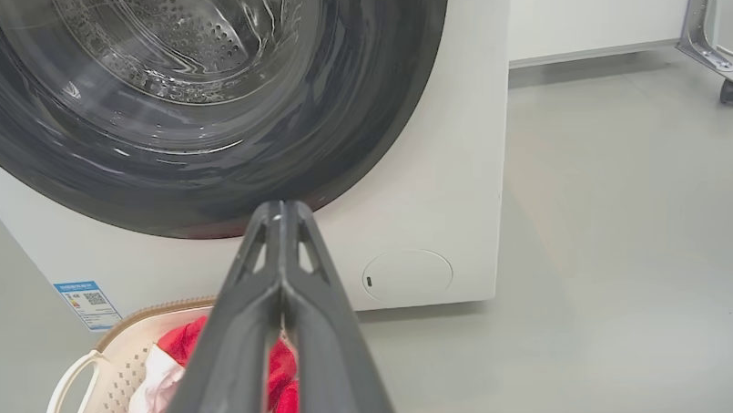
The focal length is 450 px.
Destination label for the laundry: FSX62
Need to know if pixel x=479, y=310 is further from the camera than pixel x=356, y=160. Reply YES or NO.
YES
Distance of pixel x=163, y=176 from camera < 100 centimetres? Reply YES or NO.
YES
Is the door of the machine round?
Yes, it's round.
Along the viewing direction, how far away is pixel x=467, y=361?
61.7 centimetres, roughly.
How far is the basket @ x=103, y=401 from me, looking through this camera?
The camera is 47.4 centimetres from the basket @ x=103, y=401.
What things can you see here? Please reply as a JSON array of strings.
["front-loading washing machine", "laundry basket", "red cloth", "white cloth", "gray gripper", "sticker with a QR code", "floor", "caster wheel"]
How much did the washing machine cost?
The photo can't tell me that.
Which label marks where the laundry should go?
FSX62
